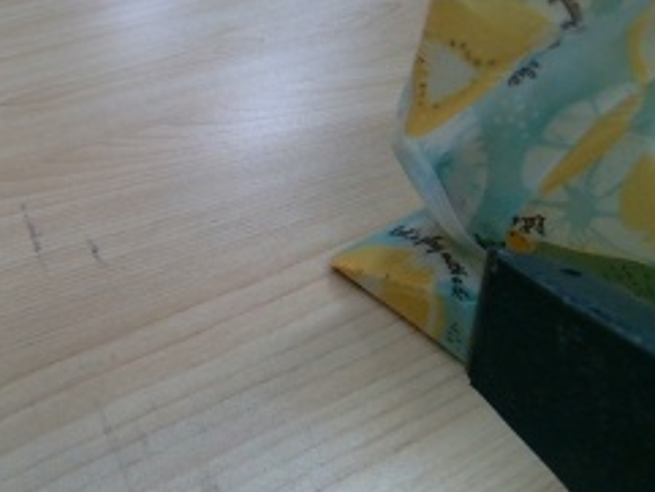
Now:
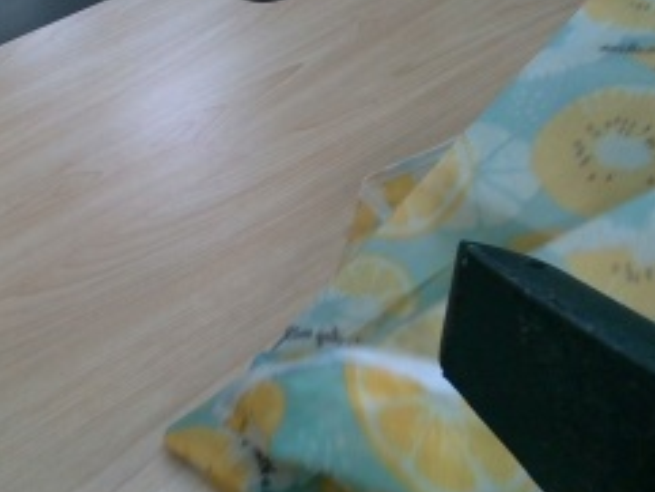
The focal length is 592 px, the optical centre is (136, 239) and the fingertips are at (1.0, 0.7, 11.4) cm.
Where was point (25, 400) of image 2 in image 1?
[177, 210]
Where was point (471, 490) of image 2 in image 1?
out of view
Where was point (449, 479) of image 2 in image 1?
out of view
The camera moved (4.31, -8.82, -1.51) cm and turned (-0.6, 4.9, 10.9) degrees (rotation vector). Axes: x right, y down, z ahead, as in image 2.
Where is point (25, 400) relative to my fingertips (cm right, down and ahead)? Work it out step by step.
In image 1: (177, 210)
Lens distortion: small
Corrected for the turn = (177, 210) rotated by (0.6, -4.9, -10.9) degrees = (120, 201)
Parallax in y = 201 − 400 = -199 px
Pixels from centre = 201 − 239 = -38 px
Depth = (focal length × move down − pixels from centre × move ahead) ÷ parallax = (592 × (-8.82) − (-38) × (-1.51)) ÷ (-199) = (-5221.44 − 57.38) ÷ (-199) = -5278.82 ÷ (-199) = 26.5 cm
Right of the camera = (x − centre x) × depth ÷ focal length = (25 − 136) × 26.5 ÷ 592 = -5.0 cm
Down from the camera = (y − centre y) × depth ÷ focal length = (400 − 239) × 26.5 ÷ 592 = 7.2 cm
From the fingertips = (right, down, depth) − fingertips = (-5.0, 7.2, 26.5) − (1.0, 0.7, 11.4) = (-6.0, 6.5, 15.1) cm
If I closed now, would that point be between the fingertips? no
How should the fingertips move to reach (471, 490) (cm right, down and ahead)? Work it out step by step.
In image 1: out of view, so can't triangulate
Depth ≈ 14.7 cm
Right of the camera = (x − centre x) × depth ÷ focal length = (471 − 136) × 14.7 ÷ 592 = 8.3 cm
Down from the camera = (y − centre y) × depth ÷ focal length = (490 − 239) × 14.7 ÷ 592 = 6.2 cm
From the fingertips = (right, down, depth) − fingertips = (8.3, 6.2, 14.7) − (1.0, 0.7, 11.4) = (7.3, 5.5, 3.3) cm
If I closed now, would that point be between the fingertips? no
